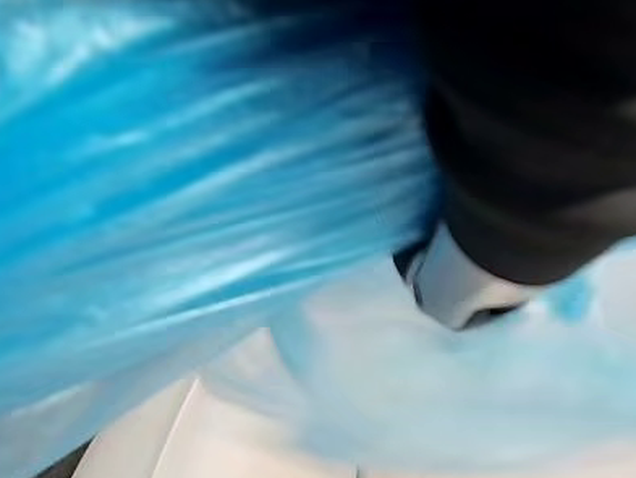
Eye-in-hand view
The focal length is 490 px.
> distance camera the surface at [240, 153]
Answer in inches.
3.2
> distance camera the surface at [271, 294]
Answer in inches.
3.7
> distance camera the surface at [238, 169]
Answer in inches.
3.2
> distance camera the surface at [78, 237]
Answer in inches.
3.2
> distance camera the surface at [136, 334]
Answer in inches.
3.6
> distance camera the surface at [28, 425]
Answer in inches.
3.0
